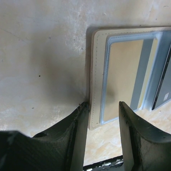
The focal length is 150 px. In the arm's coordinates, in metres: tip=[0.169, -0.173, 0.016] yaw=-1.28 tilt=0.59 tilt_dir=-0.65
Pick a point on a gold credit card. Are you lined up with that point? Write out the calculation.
Gold credit card: pixel (124, 75)
Where the gripper would land: (101, 102)
Offset right in the image ≈ 0.025 m
Offset up in the image ≈ 0.026 m
Image right, in the arm's axes = (cos(yaw), sin(yaw)) = (cos(-1.28), sin(-1.28)) = (0.287, -0.958)
Image up, in the arm's axes = (-sin(yaw), cos(yaw)) = (0.958, 0.287)
Move = offset right × image right + offset up × image up = 0.025 × (0.287, -0.958) + 0.026 × (0.958, 0.287) = (0.032, -0.016) m
Target = tip + move = (0.169, -0.173) + (0.032, -0.016) = (0.201, -0.189) m
Distance to move = √(0.032² + (-0.016)²) = 0.036 m
Lined up (within 0.02 m)? 0.036 ≥ 0.02, so no
